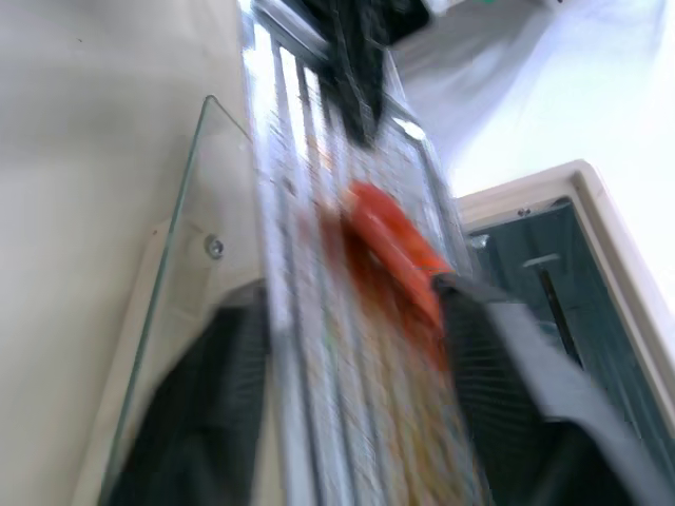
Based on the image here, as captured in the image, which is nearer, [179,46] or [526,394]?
[526,394]

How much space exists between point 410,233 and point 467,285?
0.127ft

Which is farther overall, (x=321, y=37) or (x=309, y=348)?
(x=321, y=37)

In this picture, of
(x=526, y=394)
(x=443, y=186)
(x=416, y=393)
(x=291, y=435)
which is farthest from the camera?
(x=443, y=186)

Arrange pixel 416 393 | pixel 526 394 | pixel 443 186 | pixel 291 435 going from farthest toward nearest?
1. pixel 443 186
2. pixel 416 393
3. pixel 291 435
4. pixel 526 394

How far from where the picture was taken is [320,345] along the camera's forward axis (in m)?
0.102

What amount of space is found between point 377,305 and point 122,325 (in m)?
0.114

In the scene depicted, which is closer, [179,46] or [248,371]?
[248,371]

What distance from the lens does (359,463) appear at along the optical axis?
0.317 ft

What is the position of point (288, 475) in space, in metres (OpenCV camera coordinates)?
(-0.008, 0.043, 0.080)

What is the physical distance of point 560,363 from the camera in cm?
6.5

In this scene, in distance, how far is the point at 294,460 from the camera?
0.082m

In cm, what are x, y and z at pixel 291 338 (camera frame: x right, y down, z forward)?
(-0.9, 1.9, 9.4)

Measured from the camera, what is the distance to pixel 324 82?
14.5 cm

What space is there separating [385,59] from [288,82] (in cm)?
4.3

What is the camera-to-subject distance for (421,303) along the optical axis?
5.10 inches

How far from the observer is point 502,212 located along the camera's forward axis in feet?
0.881

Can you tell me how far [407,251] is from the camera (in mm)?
126

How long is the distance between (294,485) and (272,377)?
0.068ft

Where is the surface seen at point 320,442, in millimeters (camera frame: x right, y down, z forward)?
(-3, 41, 89)

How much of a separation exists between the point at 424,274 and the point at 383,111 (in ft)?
0.219

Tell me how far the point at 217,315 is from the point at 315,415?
31 millimetres

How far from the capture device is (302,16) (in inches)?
5.62
